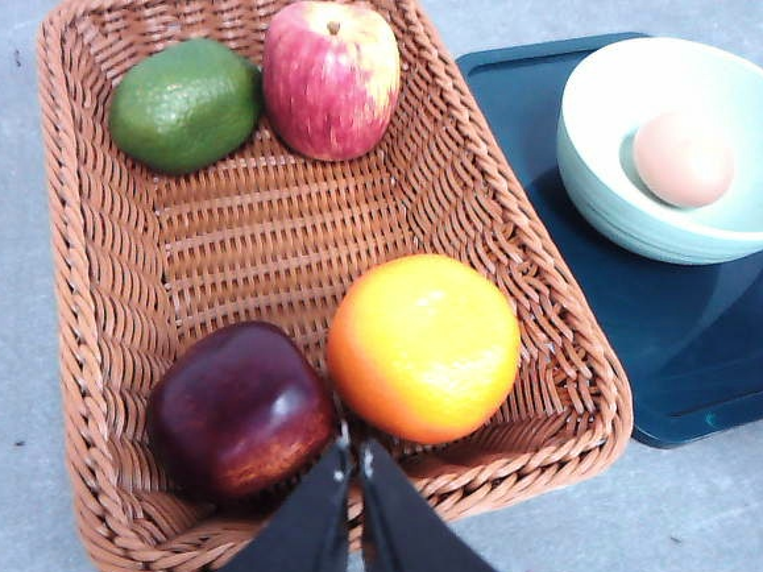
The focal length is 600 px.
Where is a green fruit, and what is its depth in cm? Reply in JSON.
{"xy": [187, 104], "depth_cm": 28.3}
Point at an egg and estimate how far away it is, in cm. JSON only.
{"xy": [681, 154], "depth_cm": 34.3}
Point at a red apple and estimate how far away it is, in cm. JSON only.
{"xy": [331, 59], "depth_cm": 27.8}
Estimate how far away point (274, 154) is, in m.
0.336
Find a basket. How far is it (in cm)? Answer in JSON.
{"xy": [266, 233], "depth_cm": 30.8}
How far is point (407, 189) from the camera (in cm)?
32.1
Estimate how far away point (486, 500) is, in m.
0.200
